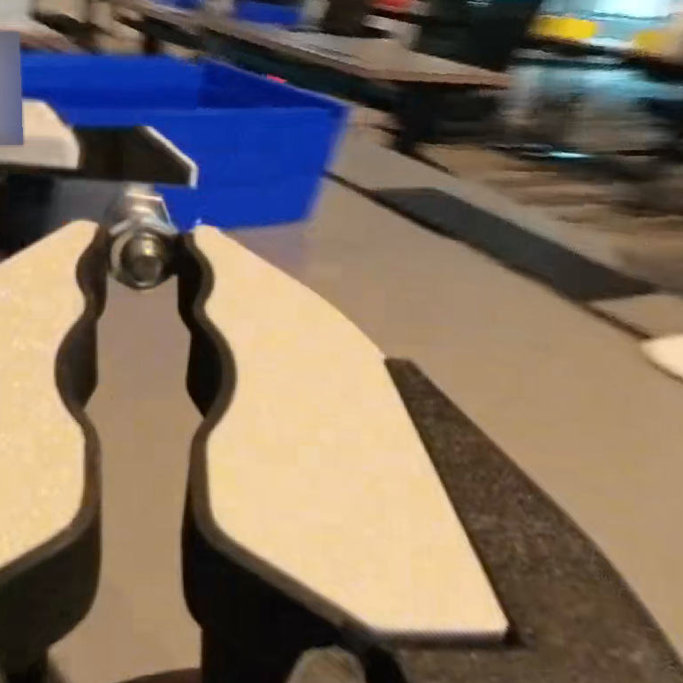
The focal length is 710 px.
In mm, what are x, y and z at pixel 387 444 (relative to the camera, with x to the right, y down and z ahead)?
(4, 11, 85)

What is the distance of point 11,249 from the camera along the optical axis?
0.700 feet

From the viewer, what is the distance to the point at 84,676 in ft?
0.711

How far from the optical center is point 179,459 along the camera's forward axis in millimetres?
315

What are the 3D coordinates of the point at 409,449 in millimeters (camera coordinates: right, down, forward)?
(6, 11, 85)

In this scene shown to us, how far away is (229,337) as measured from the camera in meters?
0.095

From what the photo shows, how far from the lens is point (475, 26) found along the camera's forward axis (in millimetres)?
3105

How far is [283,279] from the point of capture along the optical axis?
4.27 inches

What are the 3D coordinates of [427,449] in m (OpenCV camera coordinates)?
(0.008, 0.011, 0.086)

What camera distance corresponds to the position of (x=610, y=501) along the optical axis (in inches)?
14.87

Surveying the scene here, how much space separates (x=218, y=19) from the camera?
315.0 cm

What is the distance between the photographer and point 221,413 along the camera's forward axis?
0.273 ft
